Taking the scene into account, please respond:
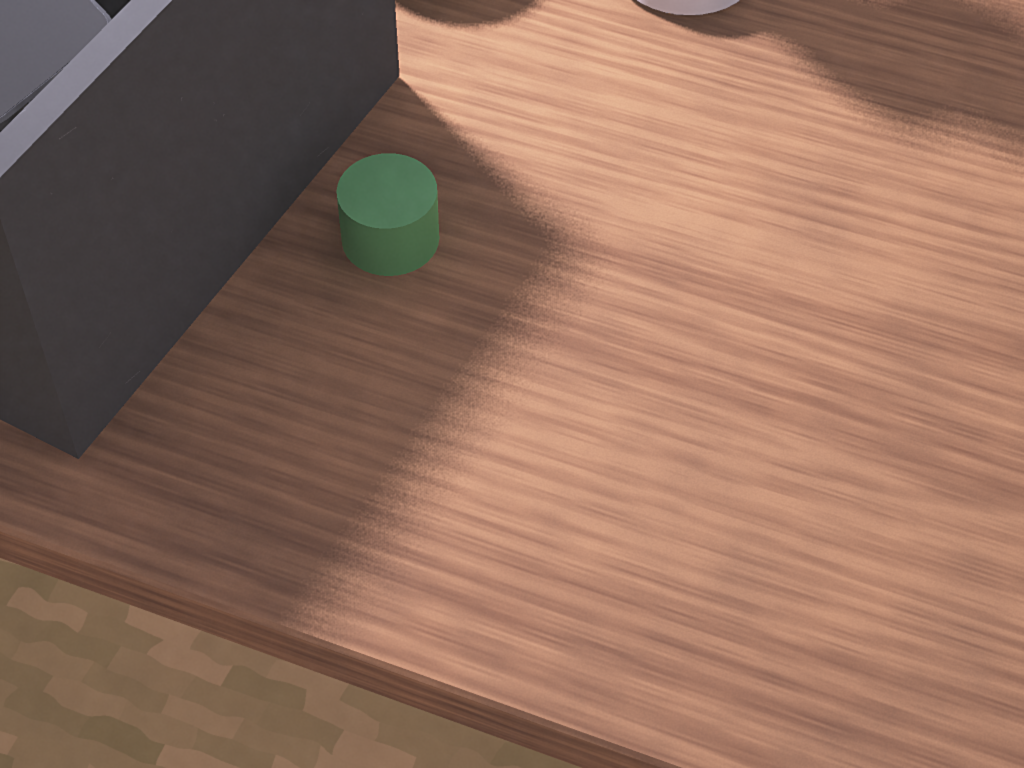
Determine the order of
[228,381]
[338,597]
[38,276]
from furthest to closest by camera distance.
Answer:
[228,381] > [338,597] > [38,276]

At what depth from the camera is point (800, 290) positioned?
2.809 ft

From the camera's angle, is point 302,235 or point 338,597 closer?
point 338,597

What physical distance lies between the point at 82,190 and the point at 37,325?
0.181 ft

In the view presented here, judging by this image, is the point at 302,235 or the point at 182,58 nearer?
the point at 182,58

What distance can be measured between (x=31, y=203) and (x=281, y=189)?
19.3 centimetres

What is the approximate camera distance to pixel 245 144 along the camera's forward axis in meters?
0.819

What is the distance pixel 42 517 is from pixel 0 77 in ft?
0.713

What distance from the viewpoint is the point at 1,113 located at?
0.862 metres

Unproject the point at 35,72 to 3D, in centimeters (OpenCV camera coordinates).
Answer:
(-21.8, -14.2, 86.7)

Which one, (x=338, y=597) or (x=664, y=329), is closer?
(x=338, y=597)

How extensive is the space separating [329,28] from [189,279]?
129 millimetres

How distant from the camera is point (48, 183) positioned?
0.694m

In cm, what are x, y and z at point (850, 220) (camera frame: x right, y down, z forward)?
(15.7, -7.6, 88.1)

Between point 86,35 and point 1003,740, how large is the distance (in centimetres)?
50.5

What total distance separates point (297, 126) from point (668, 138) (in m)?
0.180

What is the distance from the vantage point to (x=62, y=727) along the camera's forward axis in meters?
1.397

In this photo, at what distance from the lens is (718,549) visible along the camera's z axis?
0.776 meters

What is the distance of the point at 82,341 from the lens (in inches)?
30.03

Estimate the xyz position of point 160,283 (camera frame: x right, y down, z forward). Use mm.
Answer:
(-148, -42, 801)

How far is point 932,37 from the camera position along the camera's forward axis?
0.952m

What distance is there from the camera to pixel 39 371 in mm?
755

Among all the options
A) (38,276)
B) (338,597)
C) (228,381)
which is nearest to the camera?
(38,276)
